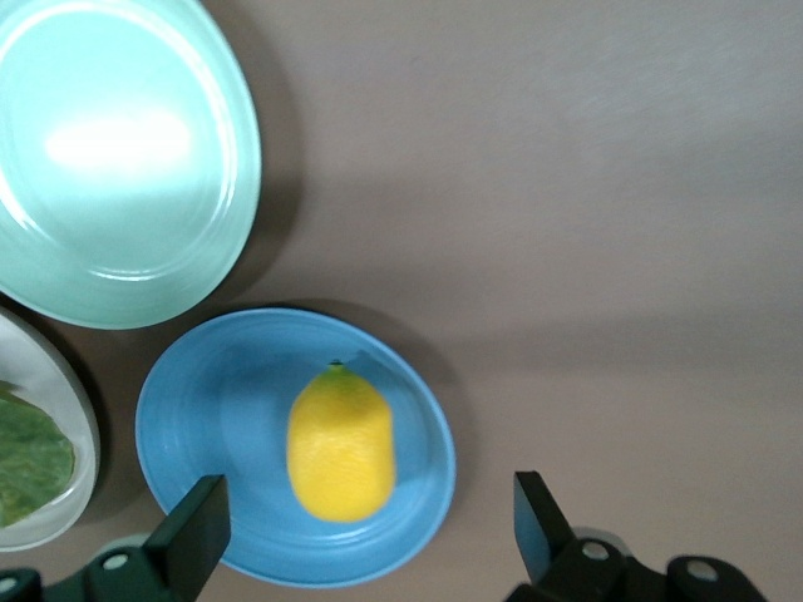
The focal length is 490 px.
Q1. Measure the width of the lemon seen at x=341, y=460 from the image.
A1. Close to 56 millimeters.

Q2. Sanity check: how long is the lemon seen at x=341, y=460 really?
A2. I'd guess 86 millimeters.

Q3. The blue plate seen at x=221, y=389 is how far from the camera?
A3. That's 304 millimeters.

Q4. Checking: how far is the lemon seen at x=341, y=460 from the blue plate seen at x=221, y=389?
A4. It's about 101 millimeters.

